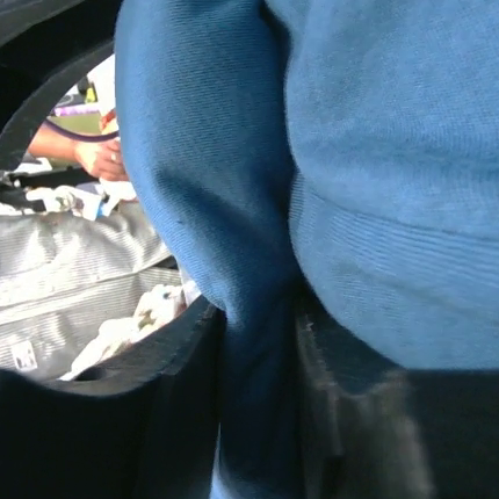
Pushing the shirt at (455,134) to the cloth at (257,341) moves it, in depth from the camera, farther
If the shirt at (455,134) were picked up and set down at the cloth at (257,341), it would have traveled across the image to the left.
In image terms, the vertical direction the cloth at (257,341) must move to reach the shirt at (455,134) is up.
